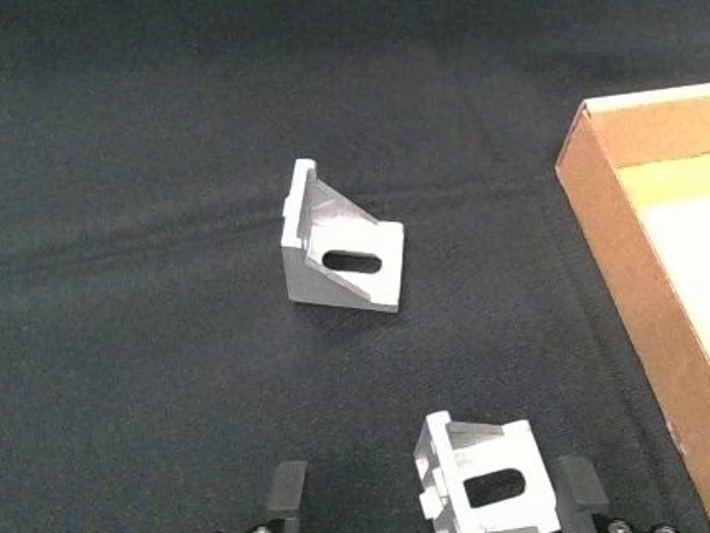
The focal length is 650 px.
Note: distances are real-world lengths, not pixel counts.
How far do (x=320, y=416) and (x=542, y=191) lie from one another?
5.14 inches

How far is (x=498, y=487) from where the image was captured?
20.7 centimetres

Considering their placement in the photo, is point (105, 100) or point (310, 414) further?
point (105, 100)

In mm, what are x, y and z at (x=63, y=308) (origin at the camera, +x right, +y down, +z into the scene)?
(-103, 15, 236)

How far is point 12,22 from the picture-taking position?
308 millimetres

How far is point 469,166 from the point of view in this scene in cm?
27.4

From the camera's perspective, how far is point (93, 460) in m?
0.209

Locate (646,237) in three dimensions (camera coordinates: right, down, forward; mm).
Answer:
(97, -10, 213)

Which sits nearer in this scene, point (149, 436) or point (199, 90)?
point (149, 436)

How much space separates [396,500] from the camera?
0.205 meters

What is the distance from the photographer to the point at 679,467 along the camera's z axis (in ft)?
0.696

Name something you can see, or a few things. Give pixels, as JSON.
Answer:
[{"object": "angle iron", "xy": [485, 507]}]

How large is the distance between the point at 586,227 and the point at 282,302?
121 millimetres

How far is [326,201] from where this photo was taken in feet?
0.766

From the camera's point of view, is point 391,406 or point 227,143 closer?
point 391,406

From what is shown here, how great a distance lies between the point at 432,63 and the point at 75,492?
22.8 centimetres

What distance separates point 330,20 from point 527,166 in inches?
4.80

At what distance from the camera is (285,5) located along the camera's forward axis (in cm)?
32.0
